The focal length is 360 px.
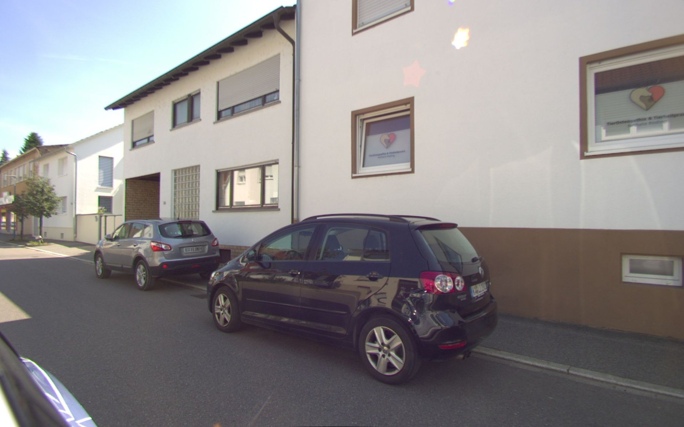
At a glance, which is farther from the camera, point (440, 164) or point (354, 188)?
point (354, 188)

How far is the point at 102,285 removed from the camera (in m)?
8.39

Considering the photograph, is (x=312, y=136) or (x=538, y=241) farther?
(x=312, y=136)

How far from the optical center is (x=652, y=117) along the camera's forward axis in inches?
182

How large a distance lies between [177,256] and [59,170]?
84.8 ft

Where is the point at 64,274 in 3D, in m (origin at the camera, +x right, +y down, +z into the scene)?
(-7.66, 1.72, 10.01)

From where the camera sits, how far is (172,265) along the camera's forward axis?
7.71m

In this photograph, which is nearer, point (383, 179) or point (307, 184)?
point (383, 179)

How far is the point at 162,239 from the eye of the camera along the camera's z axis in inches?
303

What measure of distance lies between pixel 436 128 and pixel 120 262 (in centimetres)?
781

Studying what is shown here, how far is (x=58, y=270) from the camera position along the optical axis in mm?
10973

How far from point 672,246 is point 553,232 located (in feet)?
4.09

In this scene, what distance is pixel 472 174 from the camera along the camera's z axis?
5.85 meters

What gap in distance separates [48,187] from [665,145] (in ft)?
94.0

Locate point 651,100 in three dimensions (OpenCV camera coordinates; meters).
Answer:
(4.04, -1.40, 4.57)

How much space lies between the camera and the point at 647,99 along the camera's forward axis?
4.64 meters

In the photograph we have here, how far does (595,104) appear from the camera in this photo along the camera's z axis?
4912 mm

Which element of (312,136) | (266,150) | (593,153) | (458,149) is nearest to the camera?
(593,153)

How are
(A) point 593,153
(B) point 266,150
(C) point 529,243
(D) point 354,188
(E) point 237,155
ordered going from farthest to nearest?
(E) point 237,155 → (B) point 266,150 → (D) point 354,188 → (C) point 529,243 → (A) point 593,153

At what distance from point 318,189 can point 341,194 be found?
2.29ft

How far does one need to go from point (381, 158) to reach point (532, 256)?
3314mm

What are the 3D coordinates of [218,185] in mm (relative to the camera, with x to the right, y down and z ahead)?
(-3747, -830, 11276)

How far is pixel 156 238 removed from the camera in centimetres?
775
